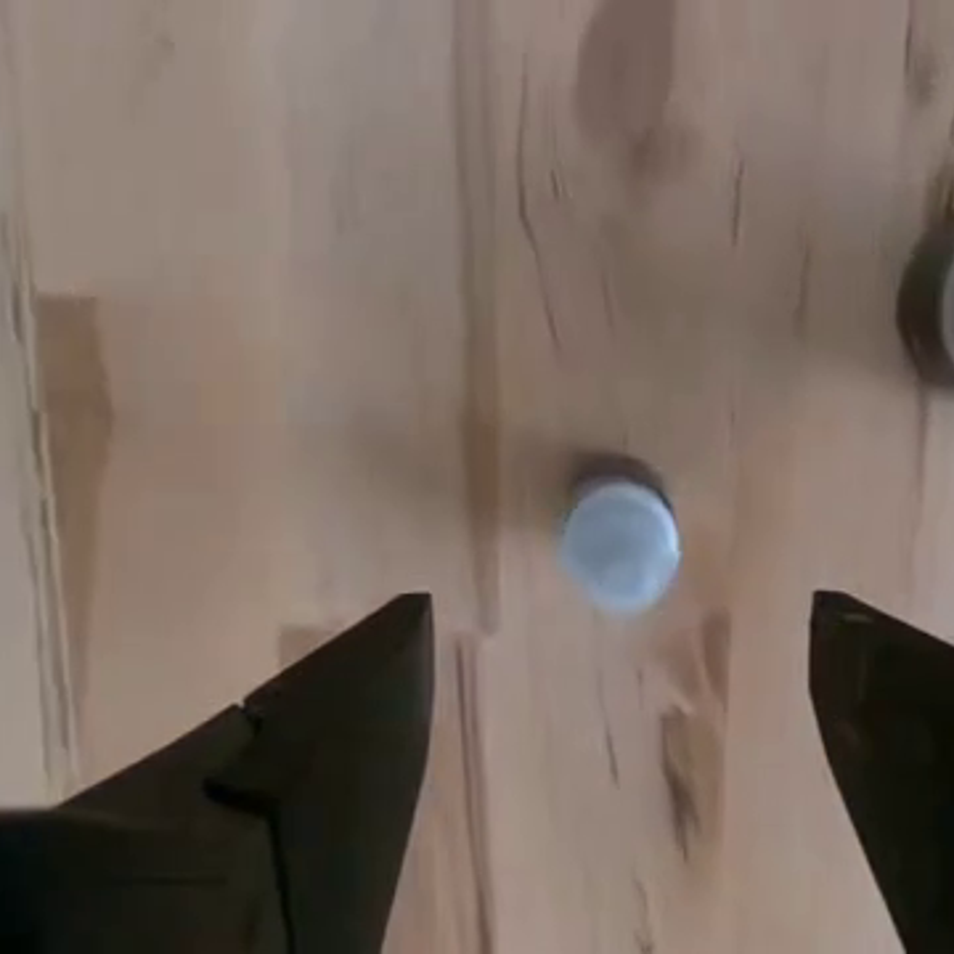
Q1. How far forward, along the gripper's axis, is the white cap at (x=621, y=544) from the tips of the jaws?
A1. Around 18 millimeters.

